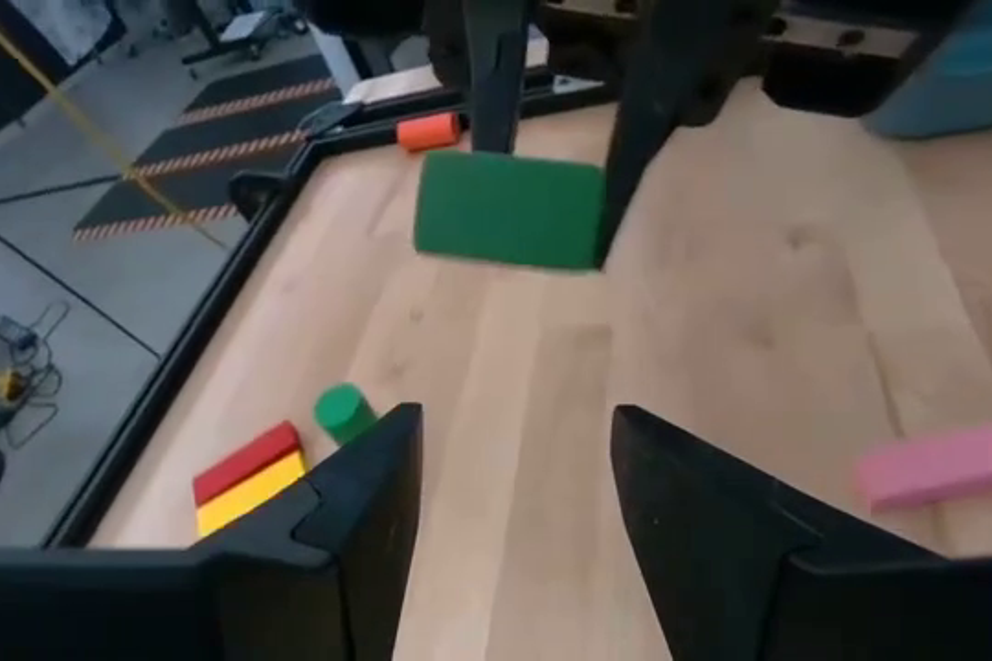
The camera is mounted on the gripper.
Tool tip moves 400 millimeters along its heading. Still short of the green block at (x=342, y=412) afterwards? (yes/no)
no
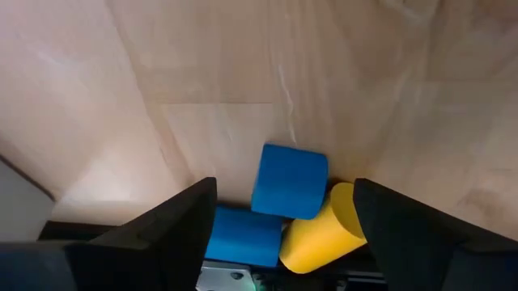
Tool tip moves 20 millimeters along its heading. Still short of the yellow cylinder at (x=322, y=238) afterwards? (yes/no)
no
